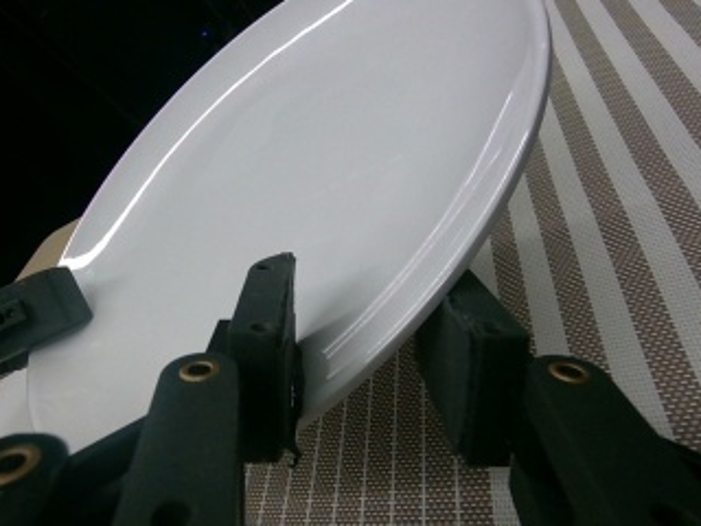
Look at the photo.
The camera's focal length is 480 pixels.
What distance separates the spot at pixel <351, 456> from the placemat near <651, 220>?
15.8 cm.
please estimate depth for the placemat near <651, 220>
20.3 cm.
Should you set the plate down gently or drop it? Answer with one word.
Gently
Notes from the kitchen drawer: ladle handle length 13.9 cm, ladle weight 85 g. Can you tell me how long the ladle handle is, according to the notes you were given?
13.9 cm
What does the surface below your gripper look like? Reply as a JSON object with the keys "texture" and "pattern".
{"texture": "woven", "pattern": "striped"}
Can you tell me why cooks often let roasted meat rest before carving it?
Resting helps the meat keep more of its juices when it is cut.
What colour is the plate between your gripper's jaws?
White
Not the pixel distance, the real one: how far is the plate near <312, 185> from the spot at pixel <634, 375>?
12.8 cm.
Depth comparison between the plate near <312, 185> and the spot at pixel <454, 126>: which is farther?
The plate near <312, 185>.
